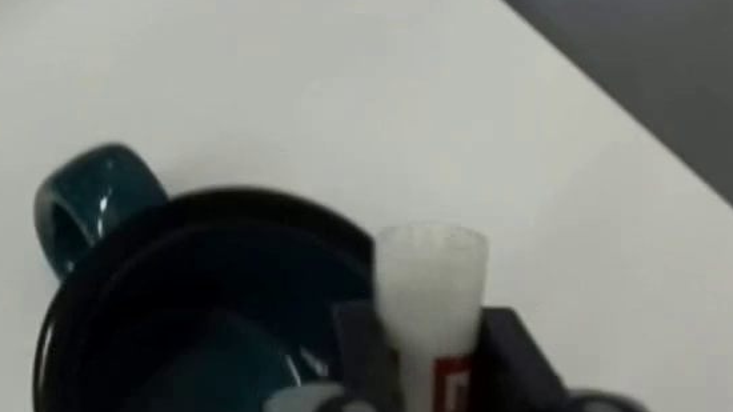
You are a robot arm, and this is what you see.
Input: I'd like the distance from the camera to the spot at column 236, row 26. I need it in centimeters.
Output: ~37.5 centimeters.
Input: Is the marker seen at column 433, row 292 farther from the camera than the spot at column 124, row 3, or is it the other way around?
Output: The spot at column 124, row 3.
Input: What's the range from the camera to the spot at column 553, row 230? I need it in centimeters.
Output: ~39.4 centimeters.
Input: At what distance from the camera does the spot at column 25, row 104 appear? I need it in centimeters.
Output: ~33.4 centimeters.
